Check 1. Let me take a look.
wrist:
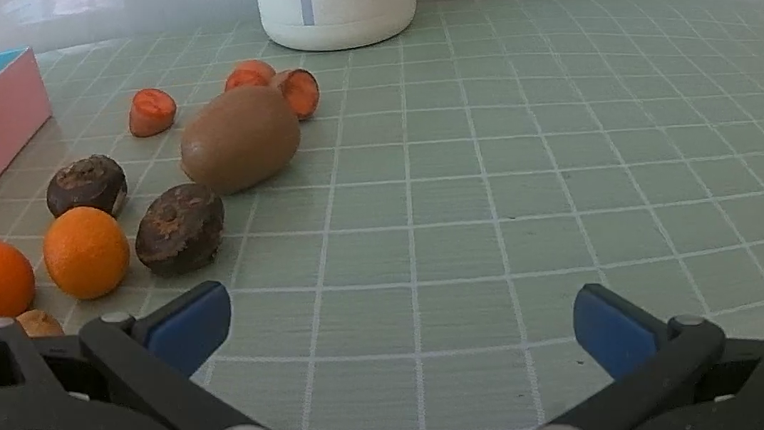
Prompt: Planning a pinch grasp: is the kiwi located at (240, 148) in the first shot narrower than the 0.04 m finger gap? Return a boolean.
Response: False

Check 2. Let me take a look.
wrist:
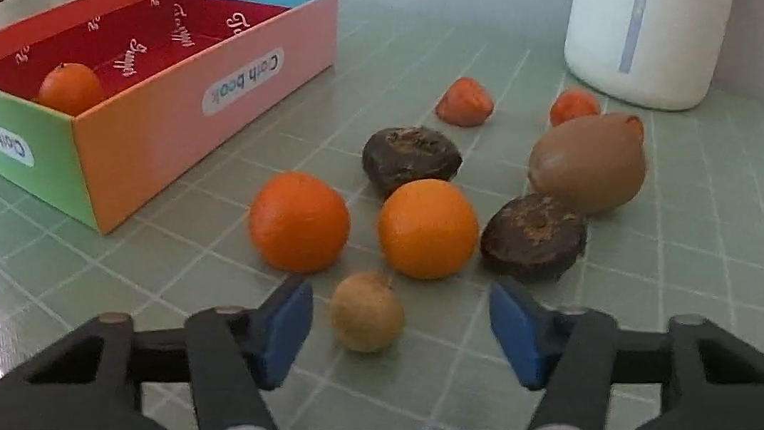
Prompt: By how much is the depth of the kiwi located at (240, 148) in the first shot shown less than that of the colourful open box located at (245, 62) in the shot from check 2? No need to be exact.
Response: 0.04 m.

